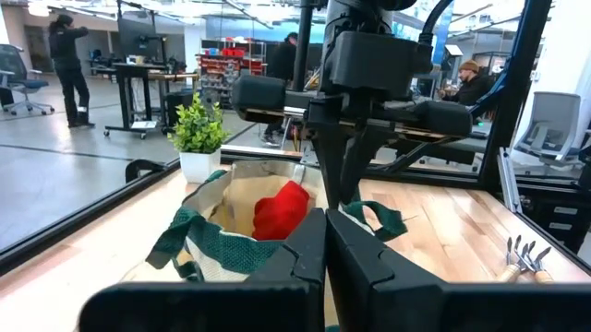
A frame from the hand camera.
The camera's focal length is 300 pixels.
Input: What is the depth value of the red-and-black glove at <280, 211>, in meters?
Output: It's 0.292 m away.
Input: Looking at the image, does the red-and-black glove at <280, 211> sit to the right of the end effector?
Output: no
